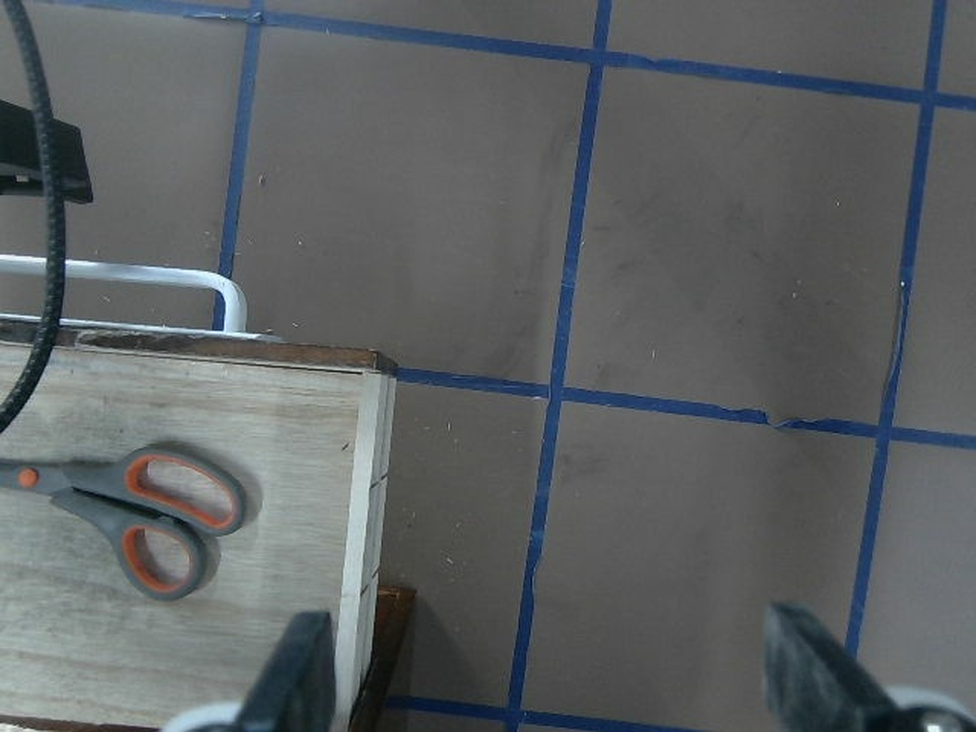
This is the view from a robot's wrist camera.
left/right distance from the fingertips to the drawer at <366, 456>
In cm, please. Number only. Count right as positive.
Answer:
-7.4
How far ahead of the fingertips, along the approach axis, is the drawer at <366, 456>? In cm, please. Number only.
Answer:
18.3
